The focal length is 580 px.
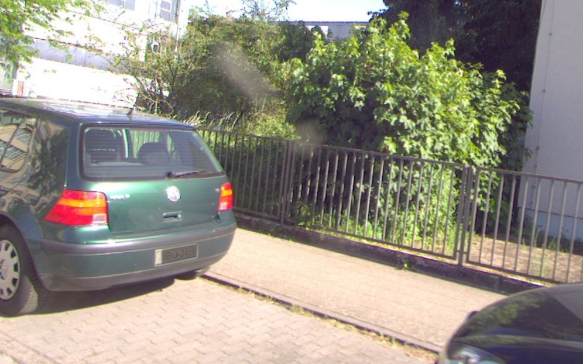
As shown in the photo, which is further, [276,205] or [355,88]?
[276,205]

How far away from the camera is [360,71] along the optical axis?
7042mm

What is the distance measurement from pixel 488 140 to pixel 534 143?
1.87 meters

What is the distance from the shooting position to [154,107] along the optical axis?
15802 mm

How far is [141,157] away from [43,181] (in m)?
0.97

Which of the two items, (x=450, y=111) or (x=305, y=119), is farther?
(x=305, y=119)

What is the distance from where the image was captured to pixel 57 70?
129 ft

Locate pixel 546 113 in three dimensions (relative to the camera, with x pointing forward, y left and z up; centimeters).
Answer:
(1011, -471, 121)

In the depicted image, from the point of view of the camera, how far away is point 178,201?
4457mm

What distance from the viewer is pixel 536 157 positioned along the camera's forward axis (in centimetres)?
1025

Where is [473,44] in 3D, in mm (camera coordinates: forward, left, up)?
(14166, -4653, 3379)

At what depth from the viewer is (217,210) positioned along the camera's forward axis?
15.8 ft

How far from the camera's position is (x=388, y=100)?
663 centimetres

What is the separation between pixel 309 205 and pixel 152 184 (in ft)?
12.0

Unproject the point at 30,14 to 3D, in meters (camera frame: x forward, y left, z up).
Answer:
(30.70, 12.92, 8.12)

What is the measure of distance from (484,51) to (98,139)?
1161cm

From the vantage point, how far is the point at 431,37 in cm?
1318

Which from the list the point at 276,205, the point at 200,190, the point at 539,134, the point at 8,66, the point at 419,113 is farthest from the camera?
the point at 8,66

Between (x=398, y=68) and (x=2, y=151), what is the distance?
5.03 m

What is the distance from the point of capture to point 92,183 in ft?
13.3

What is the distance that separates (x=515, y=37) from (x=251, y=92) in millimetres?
9345

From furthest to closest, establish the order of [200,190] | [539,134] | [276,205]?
[539,134], [276,205], [200,190]

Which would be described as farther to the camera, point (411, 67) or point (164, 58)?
point (164, 58)
